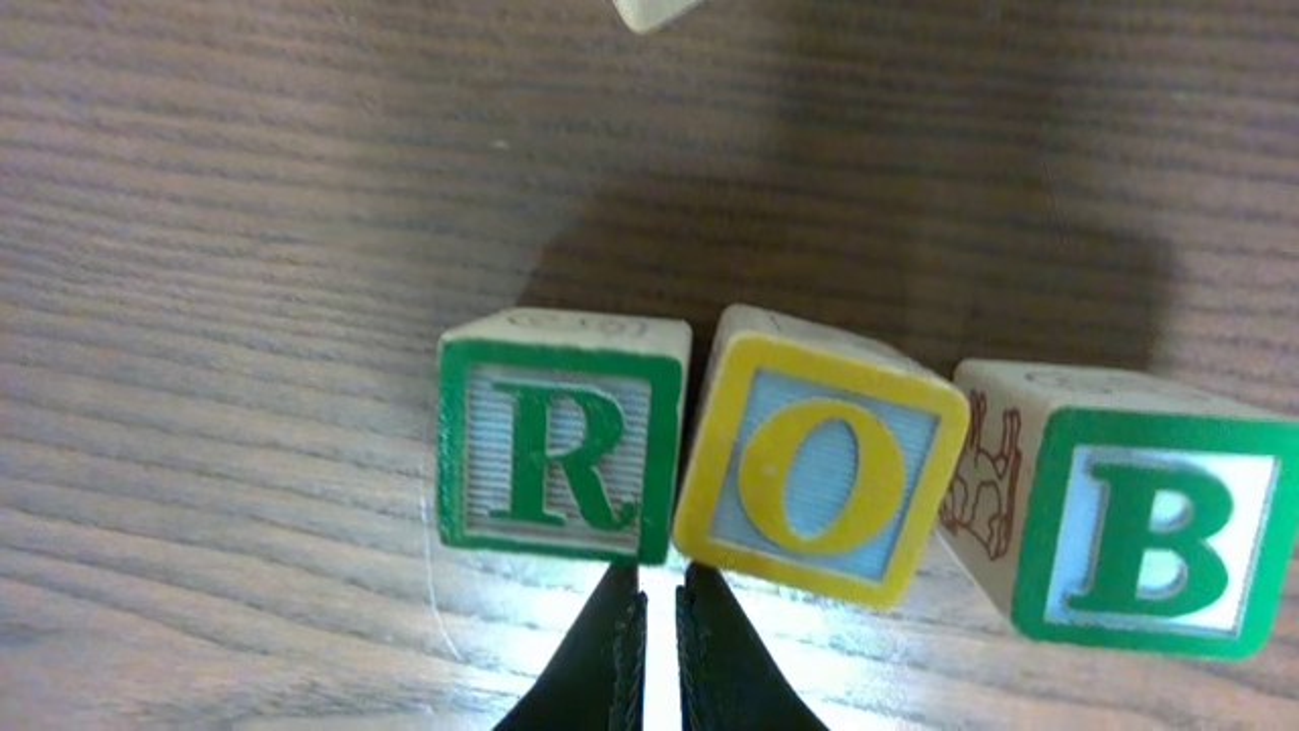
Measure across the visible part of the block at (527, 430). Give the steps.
Physical span: about 3.0 cm
Edges: (438, 423), (679, 443)
Span in the image = sqrt((679 - 438)^2 + (443 - 423)^2) = 242 px
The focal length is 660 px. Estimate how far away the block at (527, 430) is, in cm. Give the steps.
Depth = focal length * physical span / span in the image = 660 * 3.0 / 242 = 8.2 cm
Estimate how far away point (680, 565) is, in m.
0.11
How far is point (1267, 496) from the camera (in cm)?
7.5
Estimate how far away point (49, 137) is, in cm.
10.9
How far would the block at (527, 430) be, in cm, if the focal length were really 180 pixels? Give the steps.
Depth = focal length * physical span / span in the image = 180 * 3.0 / 242 = 2.2 cm
